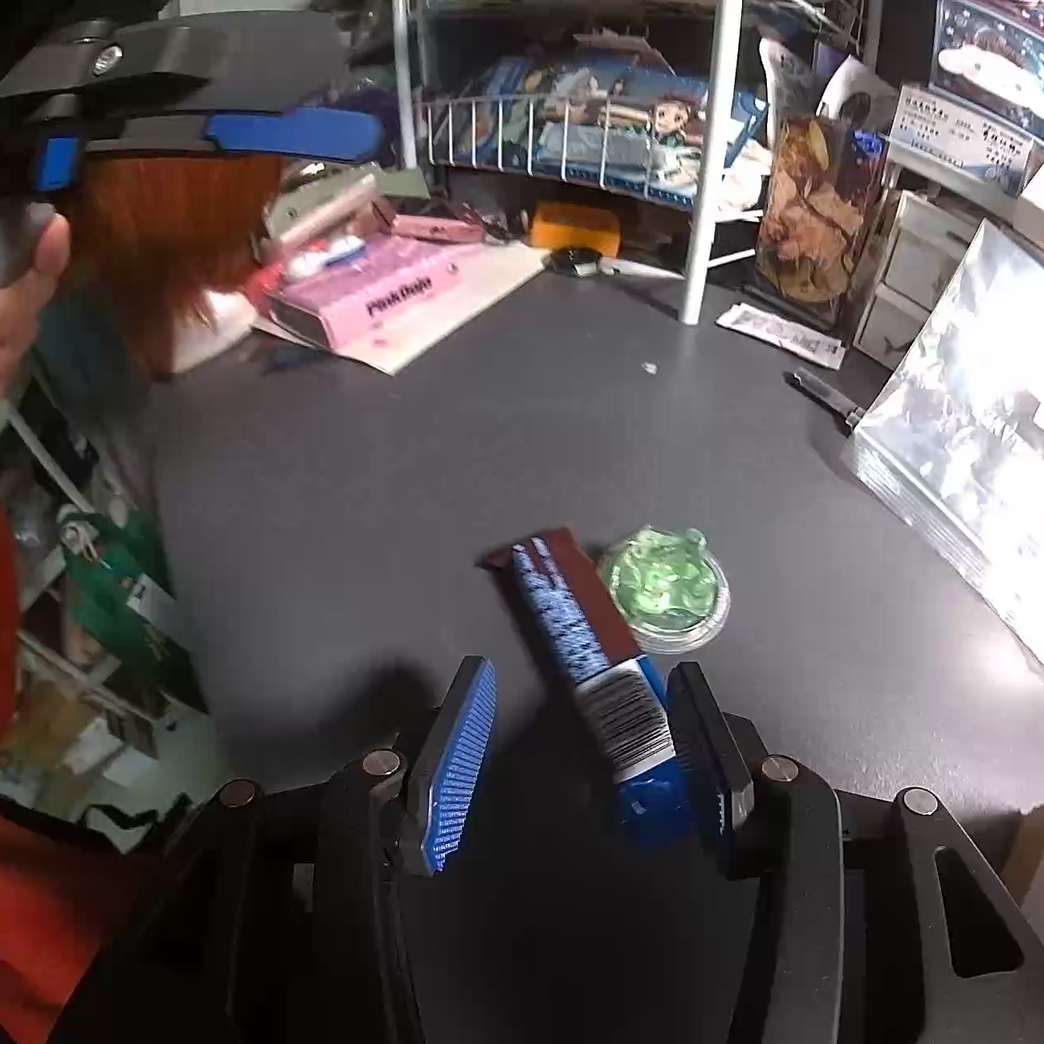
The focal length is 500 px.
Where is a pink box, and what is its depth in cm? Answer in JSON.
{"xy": [398, 273], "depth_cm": 26.6}
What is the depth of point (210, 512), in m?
0.193
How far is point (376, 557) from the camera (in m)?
0.179
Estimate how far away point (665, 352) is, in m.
0.264
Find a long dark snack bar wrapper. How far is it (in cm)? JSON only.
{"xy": [613, 679], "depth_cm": 13.7}
